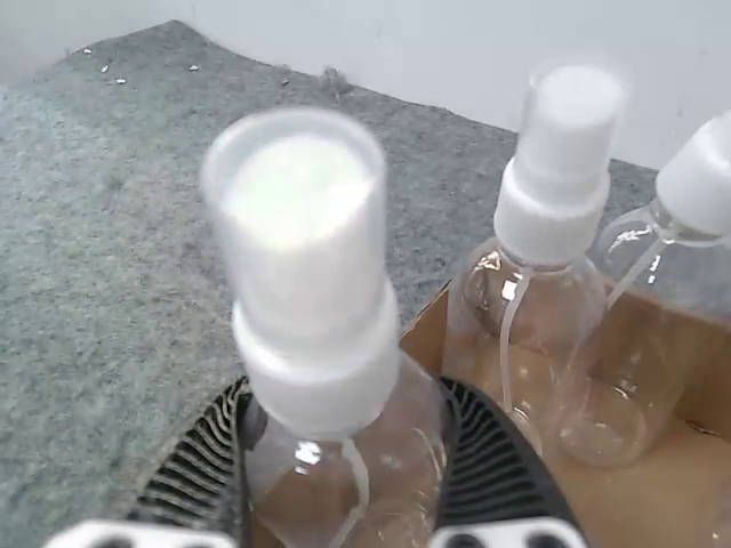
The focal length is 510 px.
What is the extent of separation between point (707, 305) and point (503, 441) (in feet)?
0.325

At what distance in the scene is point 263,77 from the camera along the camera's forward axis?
49.9 centimetres

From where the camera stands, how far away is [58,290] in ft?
0.940

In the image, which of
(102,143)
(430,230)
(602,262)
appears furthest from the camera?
(102,143)

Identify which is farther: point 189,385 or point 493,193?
point 493,193

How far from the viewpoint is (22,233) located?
0.326m

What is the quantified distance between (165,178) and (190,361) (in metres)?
0.177

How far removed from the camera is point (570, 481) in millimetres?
195

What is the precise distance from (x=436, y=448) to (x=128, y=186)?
33.2 centimetres

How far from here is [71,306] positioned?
10.91 inches

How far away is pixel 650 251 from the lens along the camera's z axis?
0.146 m

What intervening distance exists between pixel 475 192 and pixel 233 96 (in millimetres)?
257

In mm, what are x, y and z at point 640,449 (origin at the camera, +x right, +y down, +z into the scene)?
(102, 68, 201)

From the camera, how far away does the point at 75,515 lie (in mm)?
195

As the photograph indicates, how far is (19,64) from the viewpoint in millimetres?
938

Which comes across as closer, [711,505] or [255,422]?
[255,422]

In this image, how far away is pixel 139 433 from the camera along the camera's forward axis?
220 mm

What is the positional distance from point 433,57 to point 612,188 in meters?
0.173

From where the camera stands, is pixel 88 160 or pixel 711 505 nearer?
pixel 711 505

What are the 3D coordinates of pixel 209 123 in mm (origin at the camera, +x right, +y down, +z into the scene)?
(-139, -126, 430)

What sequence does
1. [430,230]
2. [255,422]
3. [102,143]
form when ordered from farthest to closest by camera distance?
[102,143], [430,230], [255,422]

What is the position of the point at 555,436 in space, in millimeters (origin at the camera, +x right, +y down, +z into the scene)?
(71, 64, 206)

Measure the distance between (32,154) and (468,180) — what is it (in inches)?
13.23
